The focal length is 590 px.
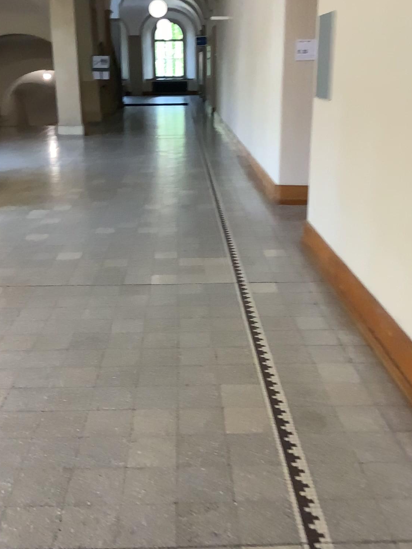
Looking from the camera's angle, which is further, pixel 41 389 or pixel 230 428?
pixel 41 389

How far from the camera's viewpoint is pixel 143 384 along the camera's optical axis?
2.92 meters

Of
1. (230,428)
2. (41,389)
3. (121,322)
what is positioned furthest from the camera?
(121,322)

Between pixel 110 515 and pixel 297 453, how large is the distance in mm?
765

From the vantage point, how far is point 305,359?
3161 mm

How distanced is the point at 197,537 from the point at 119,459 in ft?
1.65

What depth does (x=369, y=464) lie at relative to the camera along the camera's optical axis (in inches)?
92.1

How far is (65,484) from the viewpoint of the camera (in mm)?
2222

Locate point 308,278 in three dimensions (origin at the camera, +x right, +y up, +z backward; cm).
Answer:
(74, -3, -435)

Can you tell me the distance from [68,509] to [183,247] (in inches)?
121

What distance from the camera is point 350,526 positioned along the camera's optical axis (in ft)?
6.70

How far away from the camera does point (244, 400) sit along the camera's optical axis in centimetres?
277

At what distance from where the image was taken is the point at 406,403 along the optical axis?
2.73 m

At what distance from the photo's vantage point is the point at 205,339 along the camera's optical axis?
11.1 feet

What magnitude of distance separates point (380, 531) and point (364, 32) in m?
2.55

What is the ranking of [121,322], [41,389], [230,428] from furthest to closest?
[121,322], [41,389], [230,428]

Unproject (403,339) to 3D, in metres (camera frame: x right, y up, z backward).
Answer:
(0.94, -0.31, -2.88)

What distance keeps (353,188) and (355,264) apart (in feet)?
1.50

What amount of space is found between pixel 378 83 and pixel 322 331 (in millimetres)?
1414

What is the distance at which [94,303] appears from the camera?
3.87 meters

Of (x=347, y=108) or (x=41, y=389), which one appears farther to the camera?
(x=347, y=108)

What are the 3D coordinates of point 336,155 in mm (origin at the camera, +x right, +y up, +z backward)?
(878, 801, -3985)

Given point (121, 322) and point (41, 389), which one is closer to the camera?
point (41, 389)
